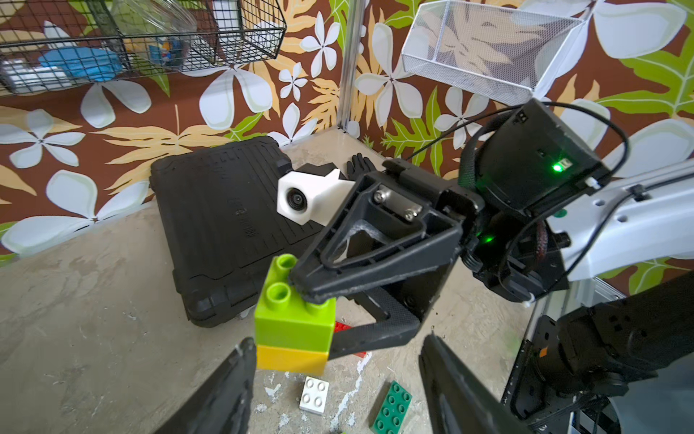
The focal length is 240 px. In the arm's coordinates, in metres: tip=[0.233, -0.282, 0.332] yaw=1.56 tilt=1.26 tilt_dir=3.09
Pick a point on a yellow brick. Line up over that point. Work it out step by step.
Yellow brick: at (278, 359)
Going straight down, the gripper lands: below the picture
Offset right in the picture ≈ -0.027 m
Offset up in the picture ≈ 0.001 m
Picture right, in the arm's axes = (cos(yaw), sin(yaw)) = (cos(1.56), sin(1.56)) = (0.011, 1.000)
Picture up, in the arm's axes = (-sin(yaw), cos(yaw)) = (-1.000, 0.011)
Move = offset right × picture right + offset up × picture up = -0.027 × (0.011, 1.000) + 0.001 × (-1.000, 0.011) = (-0.001, -0.027) m
New position = tip + move = (0.233, -0.282) + (-0.001, -0.027) = (0.232, -0.309) m
Distance to move = √((-0.001)² + (-0.027)²) = 0.027 m
Lined up to begin with (within 0.02 m)? 0.027 ≥ 0.02, so no
